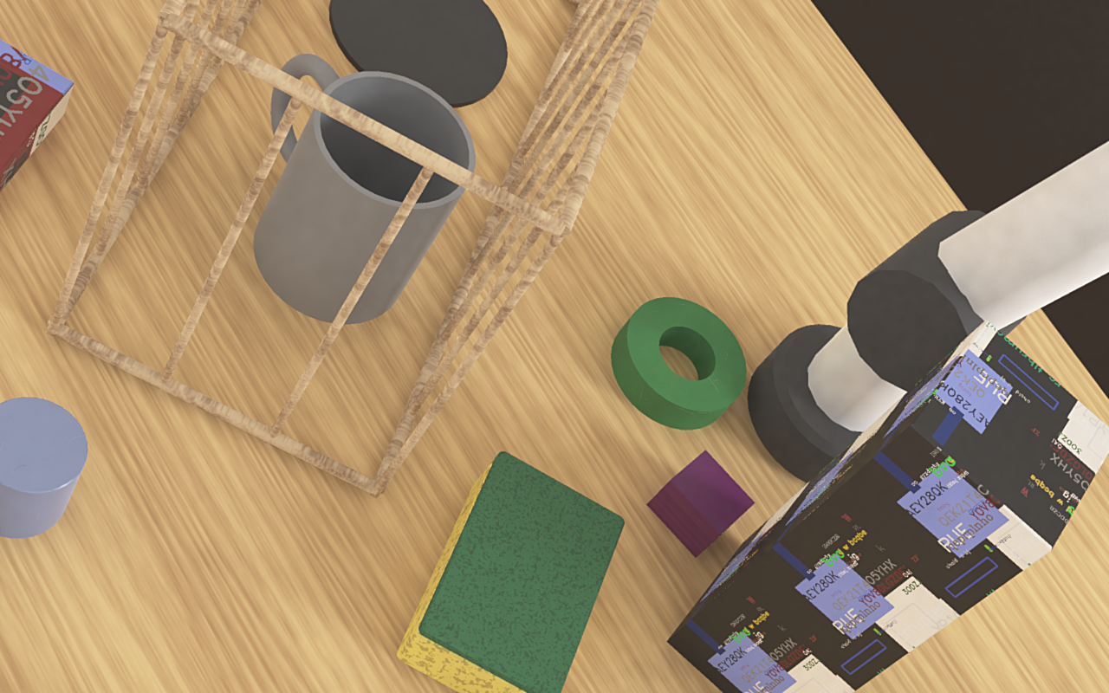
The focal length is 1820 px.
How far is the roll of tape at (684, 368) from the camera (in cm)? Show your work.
Physical size ≈ 6.6 cm
Edge pixels: (629, 319), (727, 407)
Size in pixels = √((727 - 629)² + (407 - 319)²) = 132 px
Distance = focal length × physical size / size in pixels = 1820 × 6.6 / 132 = 91.0 cm
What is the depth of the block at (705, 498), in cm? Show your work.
Physical size ≈ 3.9 cm
Edge pixels: (671, 530), (730, 475)
Size in pixels = √((730 - 671)² + (530 - 475)²) = 81 px
Distance = focal length × physical size / size in pixels = 1820 × 3.9 / 81 = 87.6 cm
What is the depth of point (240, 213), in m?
0.700
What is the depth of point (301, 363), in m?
0.840
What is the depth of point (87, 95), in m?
0.872
